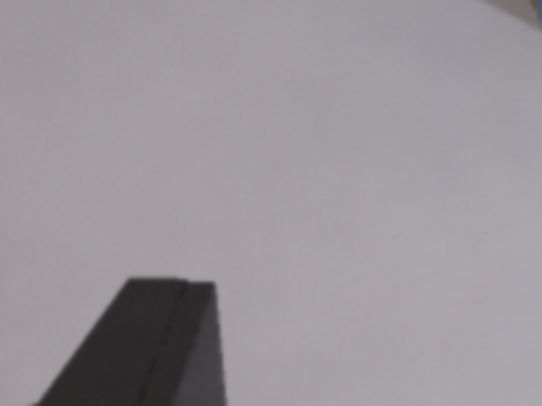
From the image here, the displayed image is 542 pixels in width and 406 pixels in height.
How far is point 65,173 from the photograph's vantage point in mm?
269

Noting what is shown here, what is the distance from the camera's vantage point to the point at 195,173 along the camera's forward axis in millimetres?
266

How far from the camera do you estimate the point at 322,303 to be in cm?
28.4

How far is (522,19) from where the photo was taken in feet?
0.78
